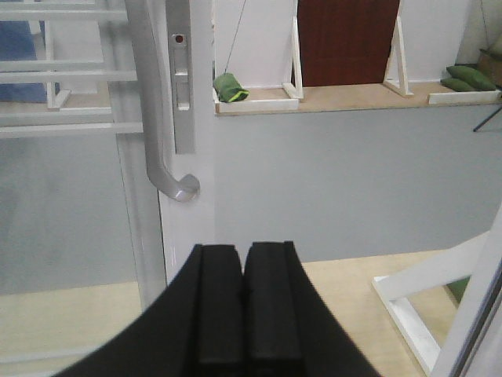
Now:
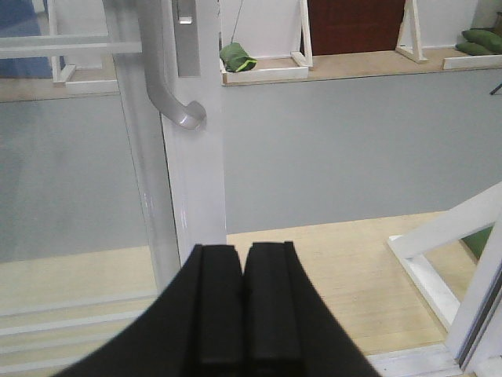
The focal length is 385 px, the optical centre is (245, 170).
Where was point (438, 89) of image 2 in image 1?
[423, 125]
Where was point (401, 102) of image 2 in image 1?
[388, 137]
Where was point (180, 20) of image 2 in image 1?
[179, 107]
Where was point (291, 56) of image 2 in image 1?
[282, 86]
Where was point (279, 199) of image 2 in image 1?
[267, 234]
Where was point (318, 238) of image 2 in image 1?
hidden
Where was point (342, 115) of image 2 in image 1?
[330, 148]
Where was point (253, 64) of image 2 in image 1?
[245, 95]
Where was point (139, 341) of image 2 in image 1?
on the gripper
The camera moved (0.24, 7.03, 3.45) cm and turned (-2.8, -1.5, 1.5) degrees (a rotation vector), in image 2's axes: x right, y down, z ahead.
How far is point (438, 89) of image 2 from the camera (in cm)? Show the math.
In image 1: (423, 125)
Lens distortion: small
Corrected for the turn = (423, 125) rotated by (2.8, 1.5, -1.5) degrees = (435, 100)
Disparity in y = 100 − 89 = 11 px
Pixels from centre = 100 − 170 = -70 px
Depth = (focal length × move down − pixels from centre × move ahead) ÷ disparity = (385 × 7.03 − (-70) × 3.45) ÷ 11 = (2706.55 − (-241.5)) ÷ 11 = 2948.05 ÷ 11 = 268.0 cm
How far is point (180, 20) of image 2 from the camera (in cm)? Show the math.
In image 1: (179, 107)
Lens distortion: small
Corrected for the turn = (179, 107) rotated by (2.8, 1.5, -1.5) degrees = (187, 89)
Disparity in y = 89 − 20 = 69 px
Pixels from centre = 89 − 170 = -81 px
Depth = (focal length × move down − pixels from centre × move ahead) ÷ disparity = (385 × 7.03 − (-81) × 3.45) ÷ 69 = (2706.55 − (-279.45)) ÷ 69 = 2986 ÷ 69 = 43.3 cm
